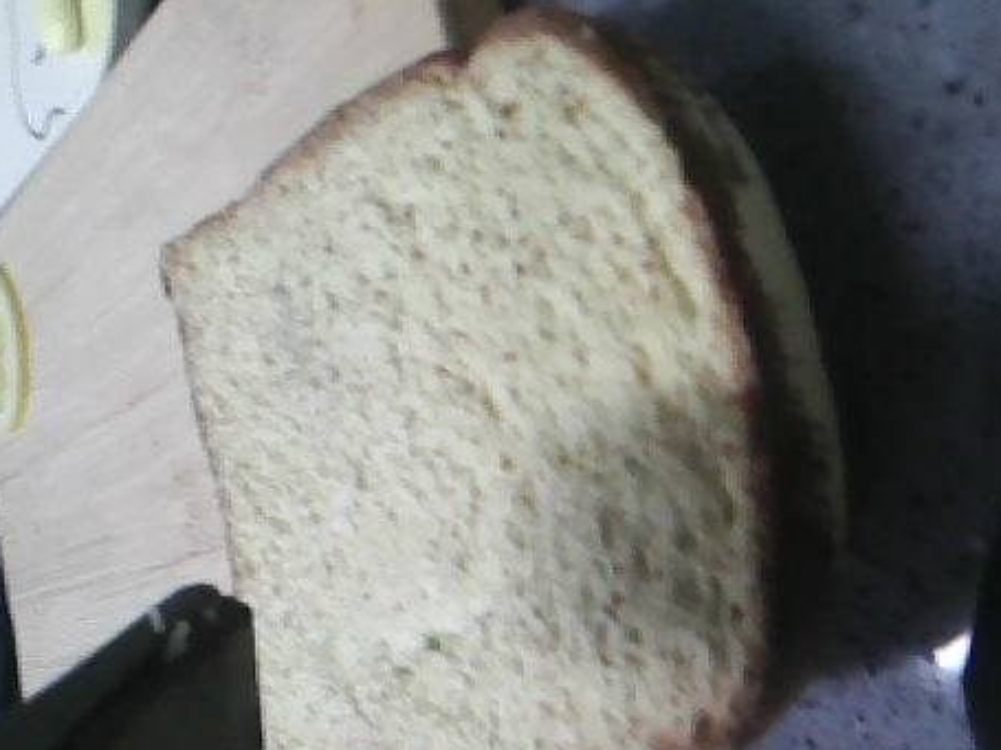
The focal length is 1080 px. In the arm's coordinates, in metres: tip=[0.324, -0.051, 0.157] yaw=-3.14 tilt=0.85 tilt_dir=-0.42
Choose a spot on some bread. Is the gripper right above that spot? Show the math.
Bread: pixel (509, 383)
Where the gripper would land: (727, 618)
Error right in the image ≈ -0.037 m
Error up in the image ≈ 0.027 m
Image right, in the arm's axes = (cos(yaw), sin(yaw)) = (cos(-3.14), sin(-3.14)) = (-1.000, -0.002)
Image up, in the arm's axes = (-sin(yaw), cos(yaw)) = (0.002, -1.000)
Move = error right × image right + error up × image up = -0.037 × (-1.000, -0.002) + 0.027 × (0.002, -1.000) = (0.037, -0.027) m
New position = tip + move = (0.324, -0.051) + (0.037, -0.027) = (0.361, -0.078) m
Length of the move = √(0.037² + (-0.027)²) = 0.046 m
Lined up (within 0.02 m)? 0.046 ≥ 0.02, so no
